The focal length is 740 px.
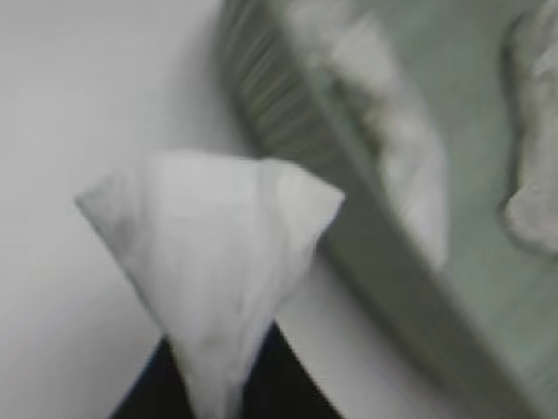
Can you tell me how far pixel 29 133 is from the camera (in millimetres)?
250

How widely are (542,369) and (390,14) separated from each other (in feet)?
0.500

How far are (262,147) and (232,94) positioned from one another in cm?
2.2

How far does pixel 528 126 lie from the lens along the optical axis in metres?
0.315

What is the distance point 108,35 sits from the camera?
0.261m

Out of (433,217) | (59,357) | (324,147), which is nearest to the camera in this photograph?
(324,147)

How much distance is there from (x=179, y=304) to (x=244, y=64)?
0.137 metres

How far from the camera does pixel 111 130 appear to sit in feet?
0.846

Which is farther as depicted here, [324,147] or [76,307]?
[76,307]

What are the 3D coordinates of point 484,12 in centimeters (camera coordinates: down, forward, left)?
(-8.3, 32.1, -8.6)

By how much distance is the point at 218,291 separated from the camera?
0.321ft

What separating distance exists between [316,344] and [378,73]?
0.346ft

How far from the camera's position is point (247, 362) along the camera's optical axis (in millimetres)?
97

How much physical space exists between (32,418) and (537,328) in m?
0.194

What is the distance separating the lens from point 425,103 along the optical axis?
12.01 inches

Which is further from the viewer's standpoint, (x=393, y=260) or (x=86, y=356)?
(x=86, y=356)

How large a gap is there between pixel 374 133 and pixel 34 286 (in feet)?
0.448

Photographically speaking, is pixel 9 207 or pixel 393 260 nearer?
pixel 393 260

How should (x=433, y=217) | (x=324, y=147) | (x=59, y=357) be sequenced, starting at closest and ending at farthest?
1. (x=324, y=147)
2. (x=59, y=357)
3. (x=433, y=217)

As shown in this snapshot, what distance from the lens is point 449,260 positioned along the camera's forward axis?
29.8 cm

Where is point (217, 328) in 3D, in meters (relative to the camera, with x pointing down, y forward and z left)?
(0.016, 0.098, 0.008)

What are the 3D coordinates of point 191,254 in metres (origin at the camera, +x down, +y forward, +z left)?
(0.006, 0.098, 0.012)

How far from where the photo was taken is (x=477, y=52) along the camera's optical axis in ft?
1.038
